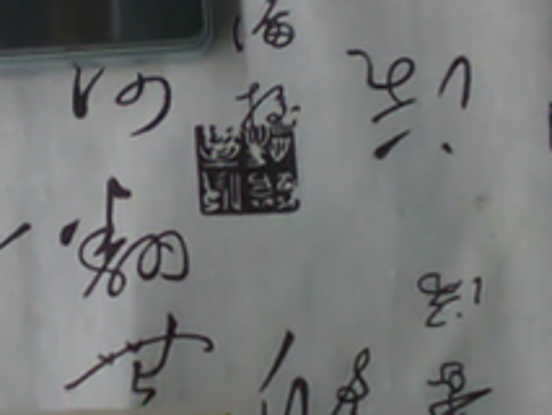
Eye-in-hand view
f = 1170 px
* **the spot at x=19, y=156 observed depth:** 349 millimetres
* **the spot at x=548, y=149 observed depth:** 371 millimetres
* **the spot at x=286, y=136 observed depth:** 362 millimetres
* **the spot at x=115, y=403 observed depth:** 341 millimetres
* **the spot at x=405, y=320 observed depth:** 357 millimetres
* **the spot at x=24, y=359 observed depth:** 340 millimetres
